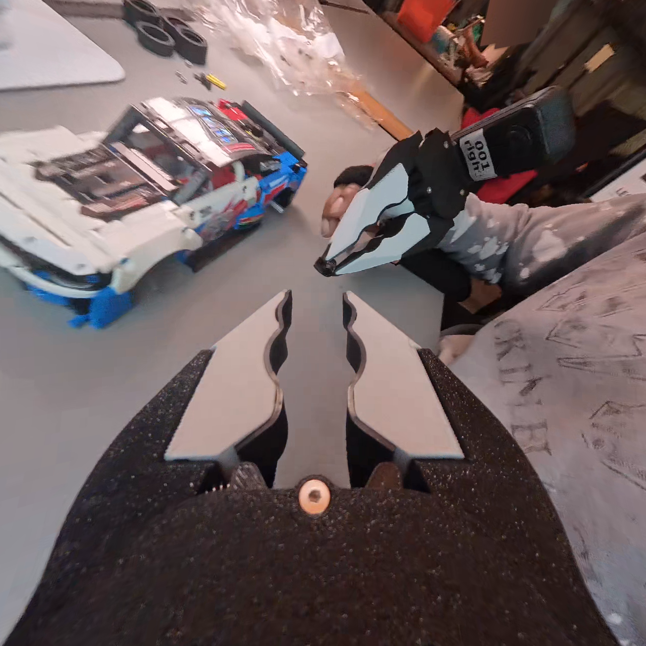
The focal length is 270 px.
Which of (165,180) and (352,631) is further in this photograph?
(165,180)

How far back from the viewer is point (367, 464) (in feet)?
0.249

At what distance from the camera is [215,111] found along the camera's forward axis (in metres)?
0.246

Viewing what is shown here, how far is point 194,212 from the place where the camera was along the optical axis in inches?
8.10

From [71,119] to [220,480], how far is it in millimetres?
355

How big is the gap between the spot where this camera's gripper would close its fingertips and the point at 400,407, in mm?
89

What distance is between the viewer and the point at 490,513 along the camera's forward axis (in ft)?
0.173

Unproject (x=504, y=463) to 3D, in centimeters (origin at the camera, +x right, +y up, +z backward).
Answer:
(4.1, -3.2, -6.2)

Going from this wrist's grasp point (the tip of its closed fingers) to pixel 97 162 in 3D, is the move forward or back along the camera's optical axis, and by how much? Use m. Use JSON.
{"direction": "forward", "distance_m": 0.028}

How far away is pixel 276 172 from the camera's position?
277 millimetres

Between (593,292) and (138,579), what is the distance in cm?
36.5

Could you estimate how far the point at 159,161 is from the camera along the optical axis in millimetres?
210

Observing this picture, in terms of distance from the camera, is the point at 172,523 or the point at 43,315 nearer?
the point at 172,523

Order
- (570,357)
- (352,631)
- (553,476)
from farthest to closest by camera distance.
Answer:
(570,357) → (553,476) → (352,631)

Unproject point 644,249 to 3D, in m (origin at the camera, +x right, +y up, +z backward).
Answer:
(0.303, 0.069, -0.256)

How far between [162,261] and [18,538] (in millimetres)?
180

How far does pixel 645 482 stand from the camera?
0.157 meters

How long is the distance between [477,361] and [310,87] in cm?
52.5

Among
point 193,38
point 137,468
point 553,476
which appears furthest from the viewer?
point 193,38

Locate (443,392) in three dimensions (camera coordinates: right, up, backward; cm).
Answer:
(3.5, -2.0, -7.9)

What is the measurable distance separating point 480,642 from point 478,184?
1.277 m

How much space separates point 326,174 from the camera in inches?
16.52

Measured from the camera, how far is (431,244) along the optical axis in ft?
0.816

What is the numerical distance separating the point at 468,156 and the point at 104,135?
0.944 feet

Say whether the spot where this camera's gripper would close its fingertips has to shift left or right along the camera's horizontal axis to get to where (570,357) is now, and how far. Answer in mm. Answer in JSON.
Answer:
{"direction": "right", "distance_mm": 211}

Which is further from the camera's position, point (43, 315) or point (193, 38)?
point (193, 38)

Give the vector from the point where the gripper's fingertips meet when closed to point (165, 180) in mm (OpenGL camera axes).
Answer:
(-116, 90, -46)
